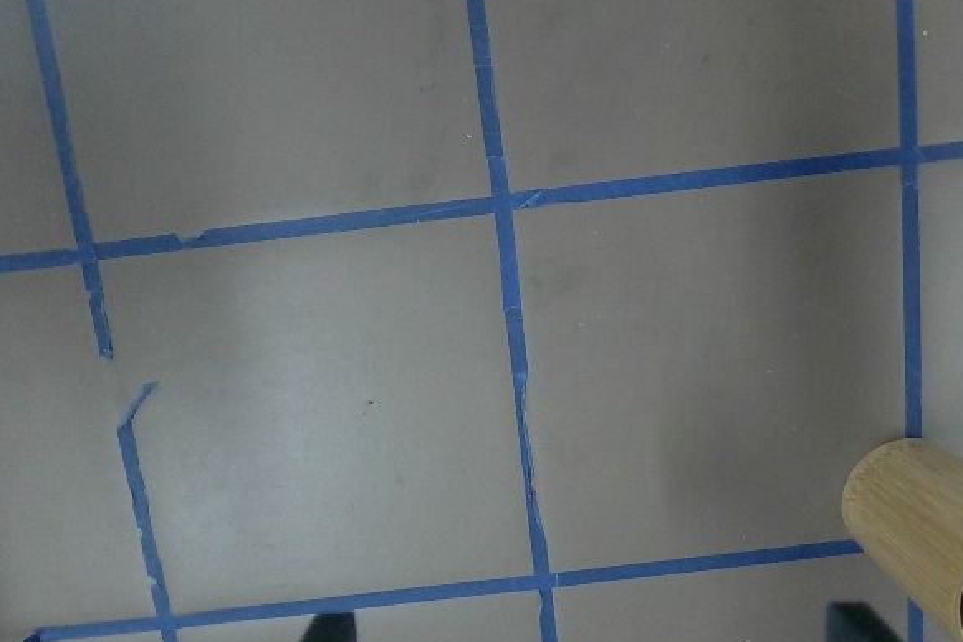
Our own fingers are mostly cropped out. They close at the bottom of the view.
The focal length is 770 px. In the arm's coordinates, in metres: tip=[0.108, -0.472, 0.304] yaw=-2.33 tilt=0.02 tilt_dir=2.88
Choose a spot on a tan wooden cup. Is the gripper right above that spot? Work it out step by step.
Tan wooden cup: pixel (925, 512)
Going straight down, the gripper lands at: (546, 377)
Offset right in the picture ~ 0.194 m
Offset up in the picture ~ -0.064 m
Picture right, in the arm's axes = (cos(yaw), sin(yaw)) = (cos(-2.33), sin(-2.33)) = (-0.688, -0.725)
Picture up, in the arm's axes = (-sin(yaw), cos(yaw)) = (0.725, -0.688)
Move = offset right * picture right + offset up * picture up = 0.194 * (-0.688, -0.725) + (-0.064) * (0.725, -0.688) = (-0.180, -0.097) m
Goal = tip + move = (0.108, -0.472) + (-0.180, -0.097) = (-0.072, -0.569) m
Distance to move = sqrt((-0.180)**2 + (-0.097)**2) = 0.204 m
Lined up (within 0.02 m)? 0.204 >= 0.02, so no
